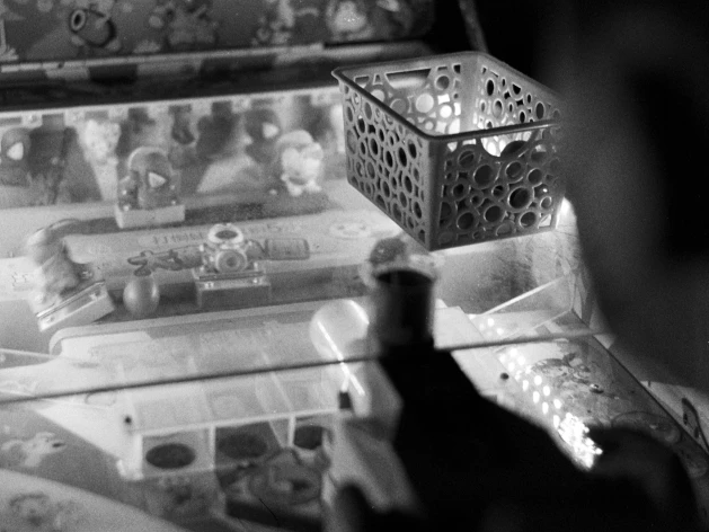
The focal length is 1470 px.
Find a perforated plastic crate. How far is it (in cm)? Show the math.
Position in the image: (453, 147)
Edge pixels: (343, 99), (561, 194)
Span in the image = sqrt((561 - 343)^2 + (194 - 99)^2) = 238 px
Real span ≈ 23.0 cm
Depth = focal length * real span / span in the image = 1470 * 23.0 / 238 = 142.1 cm
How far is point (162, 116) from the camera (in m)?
1.60
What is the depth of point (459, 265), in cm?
138.1
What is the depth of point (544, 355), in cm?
131.8
